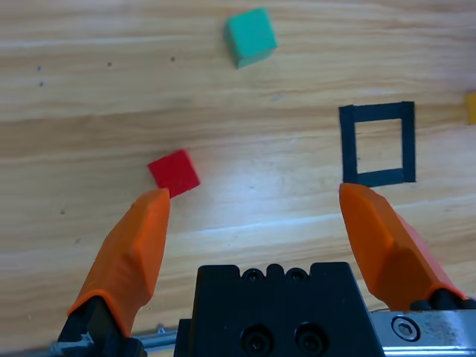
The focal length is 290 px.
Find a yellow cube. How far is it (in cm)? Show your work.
Position in the image: (471, 108)
Edge pixels: (470, 92), (470, 124)
Size in pixels = 124 - 92 = 32 px
Physical size ≈ 4.1 cm
Depth = focal length * physical size / size in pixels = 290 * 4.1 / 32 = 37.2 cm
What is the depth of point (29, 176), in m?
0.307
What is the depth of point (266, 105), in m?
0.337
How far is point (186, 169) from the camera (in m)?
0.290
